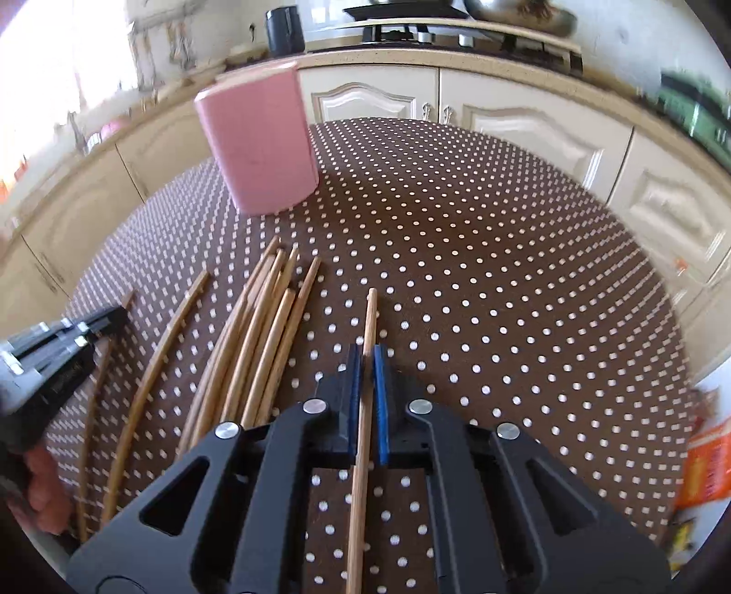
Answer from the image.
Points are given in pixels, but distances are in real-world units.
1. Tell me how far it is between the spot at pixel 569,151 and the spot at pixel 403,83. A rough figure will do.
I get 15 inches.
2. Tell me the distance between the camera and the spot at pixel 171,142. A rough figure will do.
28 inches from the camera.
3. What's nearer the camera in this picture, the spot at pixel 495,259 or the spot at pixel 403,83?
Going with the spot at pixel 495,259.
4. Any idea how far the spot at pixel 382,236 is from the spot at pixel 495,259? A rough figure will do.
~3 inches
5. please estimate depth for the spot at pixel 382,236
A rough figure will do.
Roughly 7 inches.
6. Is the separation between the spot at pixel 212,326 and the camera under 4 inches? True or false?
false
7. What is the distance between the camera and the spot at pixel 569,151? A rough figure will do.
About 16 inches.
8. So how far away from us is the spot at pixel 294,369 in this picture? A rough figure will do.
Maybe 5 inches.
